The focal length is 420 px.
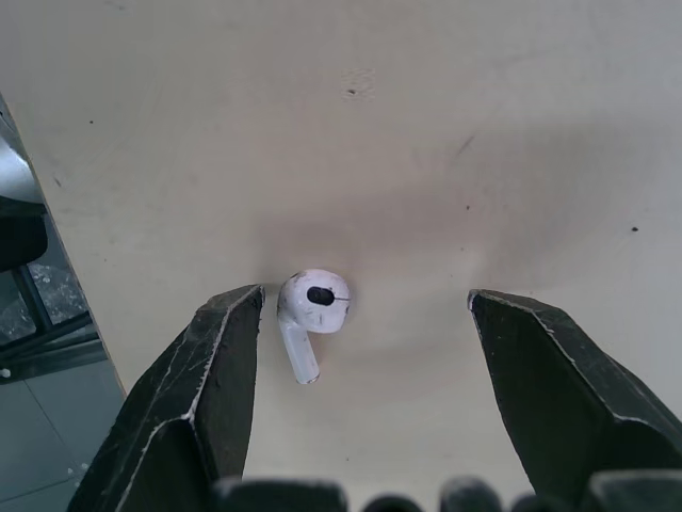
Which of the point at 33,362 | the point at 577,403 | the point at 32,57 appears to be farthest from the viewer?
the point at 33,362

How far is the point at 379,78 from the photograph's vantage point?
0.087 metres

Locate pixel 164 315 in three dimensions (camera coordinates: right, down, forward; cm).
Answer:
(-4.4, 1.4, 10.2)

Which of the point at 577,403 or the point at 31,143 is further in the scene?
the point at 31,143

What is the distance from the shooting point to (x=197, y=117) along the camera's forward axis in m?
0.089

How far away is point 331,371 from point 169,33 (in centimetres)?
8.5

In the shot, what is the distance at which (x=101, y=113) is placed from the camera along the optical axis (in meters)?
0.089

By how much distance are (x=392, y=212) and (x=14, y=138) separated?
9.1 centimetres

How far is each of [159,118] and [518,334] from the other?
8.9cm

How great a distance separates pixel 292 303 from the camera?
0.099 m

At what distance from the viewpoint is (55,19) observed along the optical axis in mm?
84

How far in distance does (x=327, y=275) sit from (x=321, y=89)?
4.2 centimetres

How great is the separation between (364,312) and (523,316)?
37 mm

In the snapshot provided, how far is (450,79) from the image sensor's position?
87 millimetres

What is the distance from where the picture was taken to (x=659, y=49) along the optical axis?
8.4 cm

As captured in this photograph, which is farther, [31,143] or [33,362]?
[33,362]

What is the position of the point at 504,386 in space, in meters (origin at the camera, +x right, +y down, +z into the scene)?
(0.035, 0.028, 0.090)

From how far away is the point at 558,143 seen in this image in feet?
0.297

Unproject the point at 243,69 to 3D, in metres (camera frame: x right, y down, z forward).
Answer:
(-0.021, -0.039, 0.087)

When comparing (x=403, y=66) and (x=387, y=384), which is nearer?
(x=403, y=66)

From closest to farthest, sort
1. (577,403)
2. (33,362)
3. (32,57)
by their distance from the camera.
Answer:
(577,403) < (32,57) < (33,362)

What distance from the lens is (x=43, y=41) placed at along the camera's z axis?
8.5 cm
